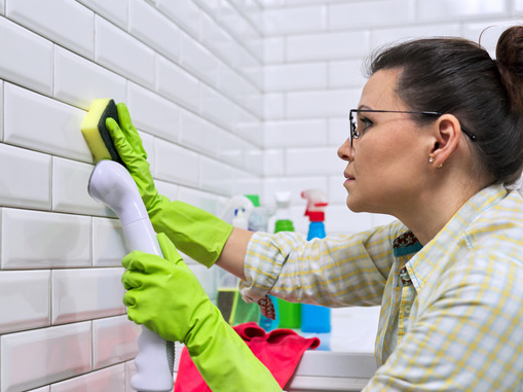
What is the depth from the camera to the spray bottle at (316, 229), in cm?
167.6
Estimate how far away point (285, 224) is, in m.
1.671
